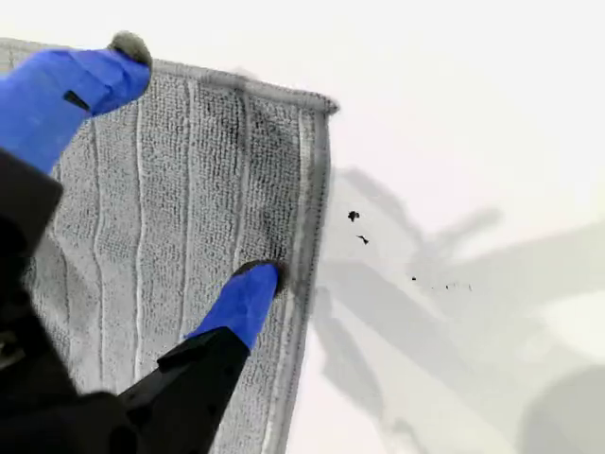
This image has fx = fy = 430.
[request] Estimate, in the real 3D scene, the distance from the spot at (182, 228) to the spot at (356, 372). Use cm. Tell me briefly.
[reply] Estimated: 8.3 centimetres.
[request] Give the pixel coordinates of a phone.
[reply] I can't find the phone in this picture.
